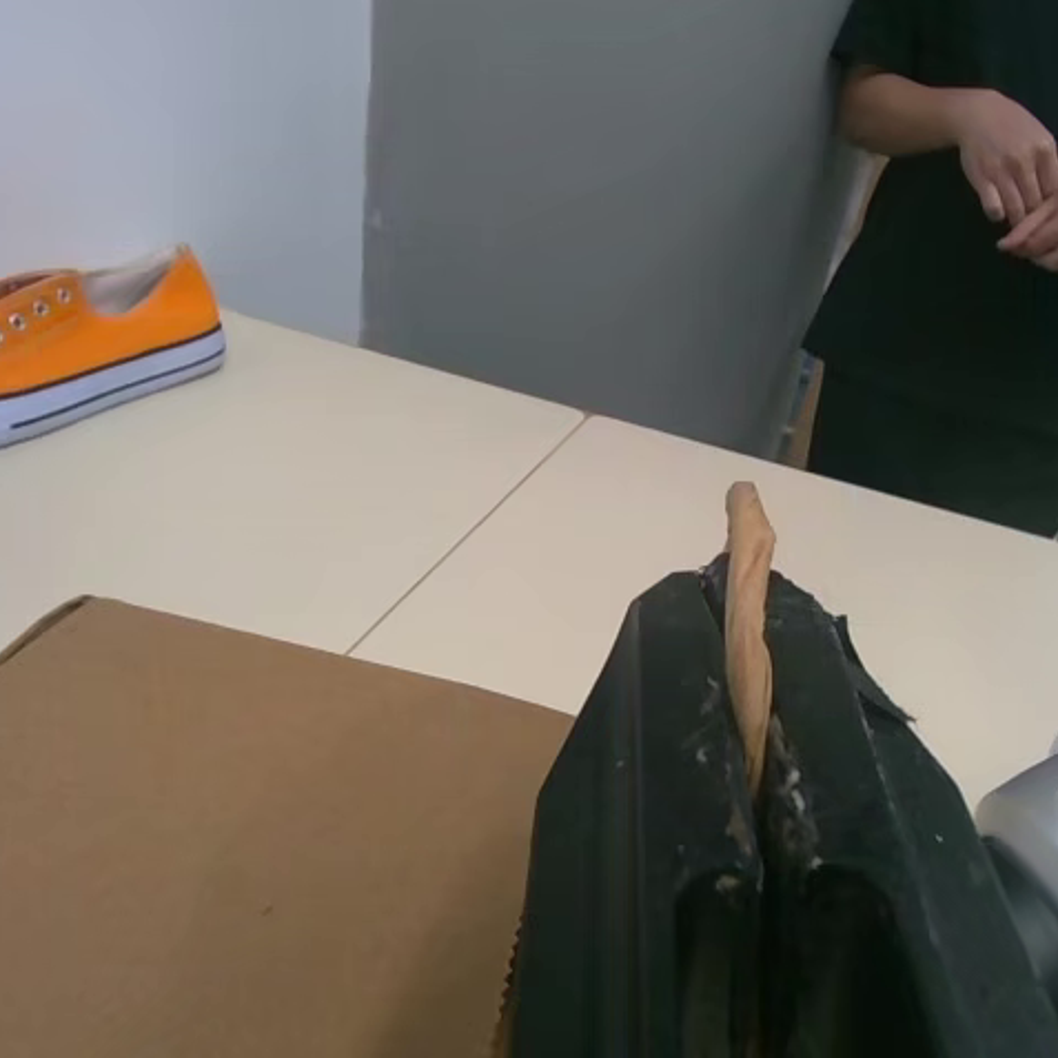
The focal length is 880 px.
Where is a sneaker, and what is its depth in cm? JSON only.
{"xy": [47, 349], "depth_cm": 50.5}
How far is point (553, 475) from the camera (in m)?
0.562
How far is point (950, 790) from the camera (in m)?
0.064
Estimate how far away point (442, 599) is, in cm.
43.4
